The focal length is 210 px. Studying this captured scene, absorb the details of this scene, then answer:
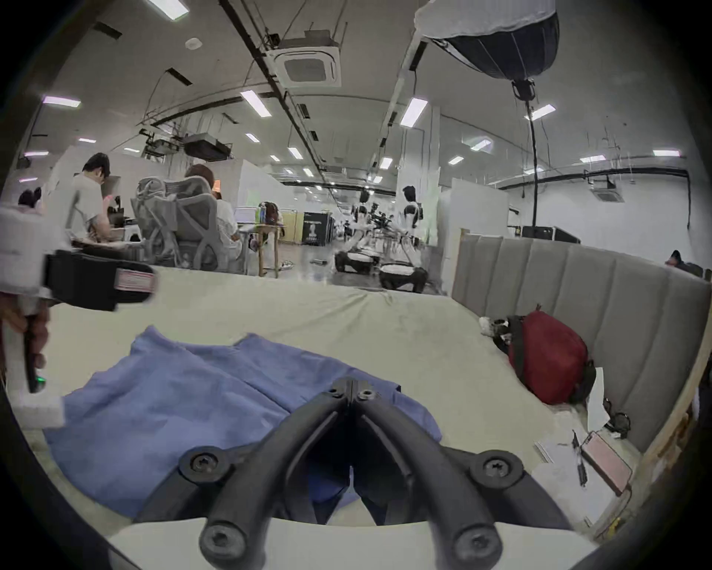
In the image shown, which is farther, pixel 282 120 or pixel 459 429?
pixel 282 120

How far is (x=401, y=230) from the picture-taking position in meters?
2.757

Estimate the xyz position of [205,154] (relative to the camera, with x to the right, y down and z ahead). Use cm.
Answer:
(-485.9, -422.7, 482.8)

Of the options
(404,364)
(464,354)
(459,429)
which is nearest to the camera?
(459,429)

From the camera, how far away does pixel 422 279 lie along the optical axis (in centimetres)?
289.2

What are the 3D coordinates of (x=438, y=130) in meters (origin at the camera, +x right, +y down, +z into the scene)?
(2.430, -4.575, 4.833)

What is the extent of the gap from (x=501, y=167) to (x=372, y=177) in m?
4.817

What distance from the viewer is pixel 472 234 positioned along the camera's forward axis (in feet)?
2.942

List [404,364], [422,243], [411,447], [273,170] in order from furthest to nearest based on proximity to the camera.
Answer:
[273,170]
[422,243]
[404,364]
[411,447]

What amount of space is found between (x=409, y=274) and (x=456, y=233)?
935 mm

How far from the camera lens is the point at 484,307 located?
2.479ft

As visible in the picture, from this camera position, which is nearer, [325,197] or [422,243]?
[422,243]

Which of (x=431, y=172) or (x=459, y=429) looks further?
(x=431, y=172)

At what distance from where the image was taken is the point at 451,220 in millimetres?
2765

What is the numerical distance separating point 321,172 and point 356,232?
5.141 metres

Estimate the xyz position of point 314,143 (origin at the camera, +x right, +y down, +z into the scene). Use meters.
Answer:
(-1.565, -5.362, 6.723)

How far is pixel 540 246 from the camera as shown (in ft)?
1.607

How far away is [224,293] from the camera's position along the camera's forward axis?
712 millimetres

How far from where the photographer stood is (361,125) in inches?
228.31

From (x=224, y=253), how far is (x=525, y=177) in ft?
28.664

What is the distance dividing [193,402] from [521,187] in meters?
8.975

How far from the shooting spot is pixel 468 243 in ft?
2.981

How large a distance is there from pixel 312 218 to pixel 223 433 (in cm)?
766.7
